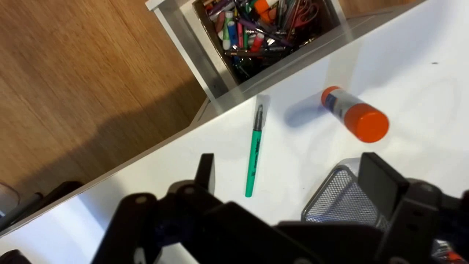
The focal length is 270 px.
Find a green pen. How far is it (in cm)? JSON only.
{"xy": [258, 122], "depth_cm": 31.7}
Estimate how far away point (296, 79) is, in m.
0.30
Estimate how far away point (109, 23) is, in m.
0.98
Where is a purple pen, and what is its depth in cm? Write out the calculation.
Location: (250, 25)
Edge pixels: (237, 19), (293, 45)
Size in the image = √((293 - 237)² + (45 - 19)²) = 62 px
Actual size ≈ 13.1 cm
Distance = focal length · actual size / size in the image = 270 · 13.1 / 62 = 57.0 cm
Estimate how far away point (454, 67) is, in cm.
28.8
